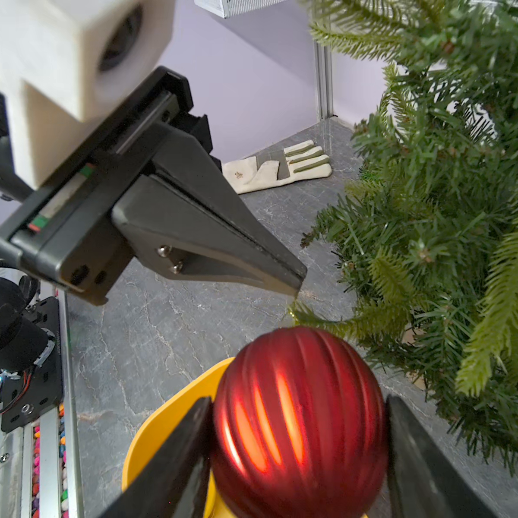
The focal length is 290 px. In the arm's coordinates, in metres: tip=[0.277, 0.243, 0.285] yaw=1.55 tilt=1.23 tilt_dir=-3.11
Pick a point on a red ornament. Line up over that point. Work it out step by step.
Red ornament: at (298, 430)
Spot straight below the gripper: (295, 417)
Error right in the image ≈ 0.004 m
Error up in the image ≈ -0.010 m
Image right, in the arm's axes = (cos(yaw), sin(yaw)) = (cos(1.55), sin(1.55)) = (0.021, 1.000)
Image up, in the arm's axes = (-sin(yaw), cos(yaw)) = (-1.000, 0.021)
Move = error right * image right + error up * image up = 0.004 * (0.021, 1.000) + (-0.010) * (-1.000, 0.021) = (0.010, 0.004) m
New position = tip + move = (0.277, 0.243) + (0.010, 0.004) = (0.287, 0.247) m
Distance to move = sqrt(0.010^2 + 0.004^2) = 0.011 m
Lined up already (within 0.02 m)? 0.011 < 0.02, so yes
